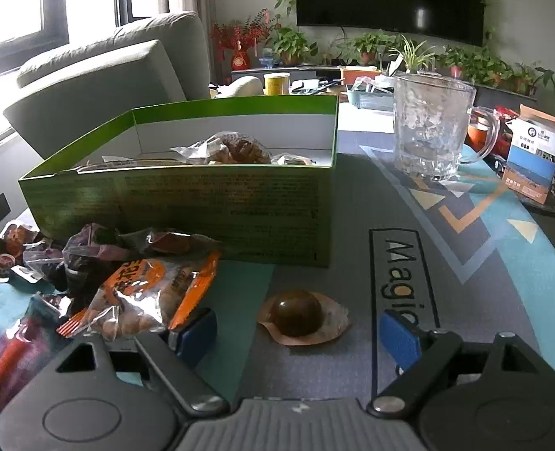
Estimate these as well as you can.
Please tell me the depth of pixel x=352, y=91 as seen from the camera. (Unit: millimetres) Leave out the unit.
915

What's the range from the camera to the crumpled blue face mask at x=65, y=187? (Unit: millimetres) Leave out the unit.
Crumpled blue face mask not visible

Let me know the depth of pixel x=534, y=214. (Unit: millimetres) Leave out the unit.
596

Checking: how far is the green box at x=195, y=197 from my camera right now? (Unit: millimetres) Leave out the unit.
181

